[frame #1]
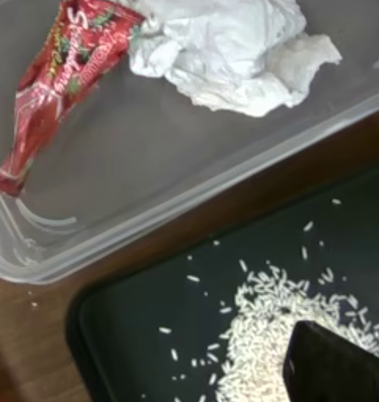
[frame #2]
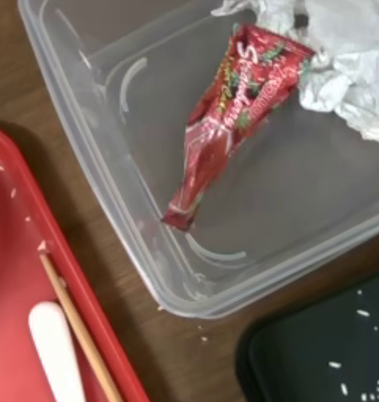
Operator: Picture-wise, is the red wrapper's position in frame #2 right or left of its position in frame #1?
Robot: Right.
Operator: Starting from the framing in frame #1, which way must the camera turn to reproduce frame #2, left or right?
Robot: Left.
